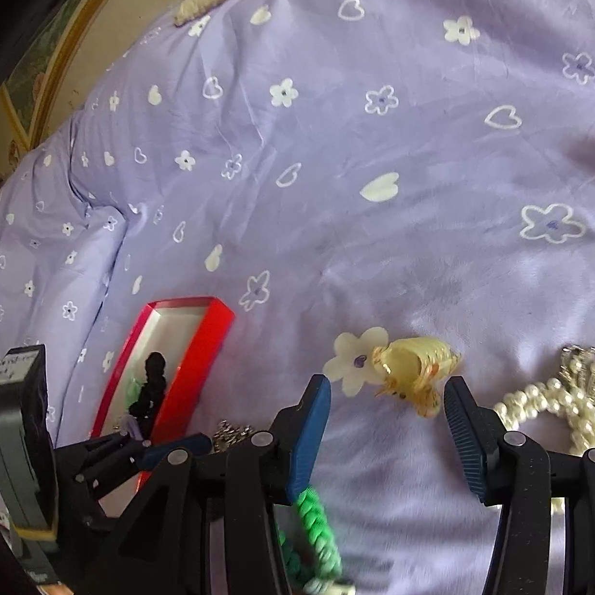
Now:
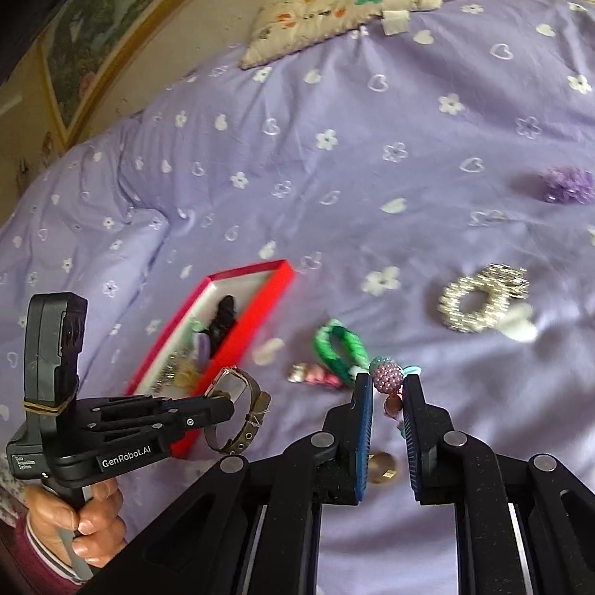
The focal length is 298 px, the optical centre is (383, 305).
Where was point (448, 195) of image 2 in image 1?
[473, 168]
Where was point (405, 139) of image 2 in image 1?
[396, 81]
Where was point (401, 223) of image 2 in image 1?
[395, 225]
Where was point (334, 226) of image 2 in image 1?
[291, 224]
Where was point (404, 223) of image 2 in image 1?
[399, 224]
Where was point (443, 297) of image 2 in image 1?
hidden
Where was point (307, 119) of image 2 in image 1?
[256, 70]
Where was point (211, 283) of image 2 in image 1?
[154, 311]
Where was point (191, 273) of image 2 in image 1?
[141, 288]
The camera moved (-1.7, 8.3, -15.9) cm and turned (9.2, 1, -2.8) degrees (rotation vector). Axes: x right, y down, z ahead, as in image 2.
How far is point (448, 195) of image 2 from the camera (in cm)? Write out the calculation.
Same point in image 1: (473, 168)
Lens distortion: too large to triangulate
Estimated depth ~ 39.3 cm
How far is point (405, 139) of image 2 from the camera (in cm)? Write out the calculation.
Same point in image 1: (396, 81)
Lens distortion: too large to triangulate
Estimated depth ~ 48.4 cm
